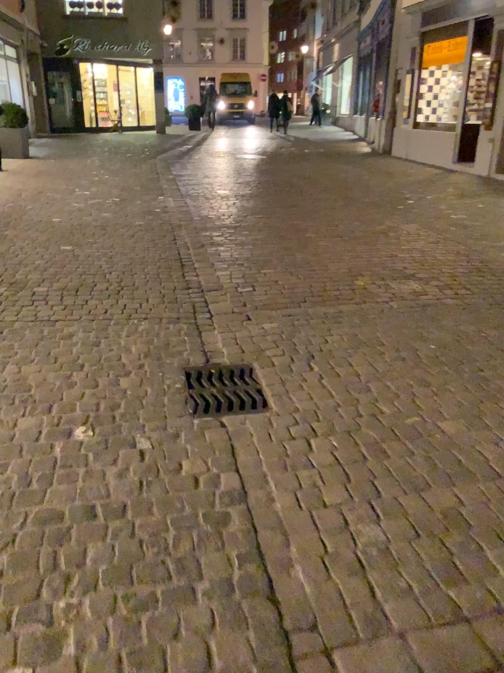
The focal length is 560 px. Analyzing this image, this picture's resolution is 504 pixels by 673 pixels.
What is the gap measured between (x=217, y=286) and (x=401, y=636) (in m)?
2.96

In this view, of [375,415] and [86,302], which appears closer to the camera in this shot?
[375,415]

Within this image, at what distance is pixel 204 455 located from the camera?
2178 mm

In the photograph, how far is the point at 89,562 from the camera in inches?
64.3

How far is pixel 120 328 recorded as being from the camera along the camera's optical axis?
10.9 ft

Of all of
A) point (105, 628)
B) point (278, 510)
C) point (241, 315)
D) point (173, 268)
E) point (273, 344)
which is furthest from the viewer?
point (173, 268)

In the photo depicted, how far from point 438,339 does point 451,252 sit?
2.01 meters

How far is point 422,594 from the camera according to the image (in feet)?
5.14

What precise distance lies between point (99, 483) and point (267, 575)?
70cm

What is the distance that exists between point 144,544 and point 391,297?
2724 millimetres

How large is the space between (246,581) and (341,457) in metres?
0.71

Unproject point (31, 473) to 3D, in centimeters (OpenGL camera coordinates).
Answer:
(-79, -52, -201)

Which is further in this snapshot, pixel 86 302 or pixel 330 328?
pixel 86 302

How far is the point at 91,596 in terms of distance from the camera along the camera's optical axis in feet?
5.01

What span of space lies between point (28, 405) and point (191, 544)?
1131mm

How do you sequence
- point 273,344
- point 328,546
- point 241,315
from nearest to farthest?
point 328,546 < point 273,344 < point 241,315

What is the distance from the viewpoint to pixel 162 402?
2.55 metres

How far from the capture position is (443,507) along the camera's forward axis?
189 centimetres

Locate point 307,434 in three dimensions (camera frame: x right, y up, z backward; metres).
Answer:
(0.24, -0.44, -2.33)

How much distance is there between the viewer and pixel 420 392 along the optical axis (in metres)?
2.65

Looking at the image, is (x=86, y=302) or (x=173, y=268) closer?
(x=86, y=302)

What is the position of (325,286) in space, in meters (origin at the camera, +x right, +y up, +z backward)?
(0.55, 0.32, -4.14)

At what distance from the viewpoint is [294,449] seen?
2225 mm
